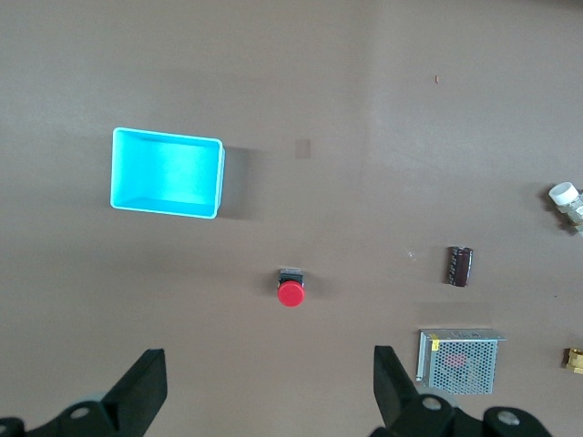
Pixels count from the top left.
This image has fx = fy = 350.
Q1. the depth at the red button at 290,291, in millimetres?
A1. 504 millimetres

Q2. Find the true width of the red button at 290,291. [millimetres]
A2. 36 millimetres

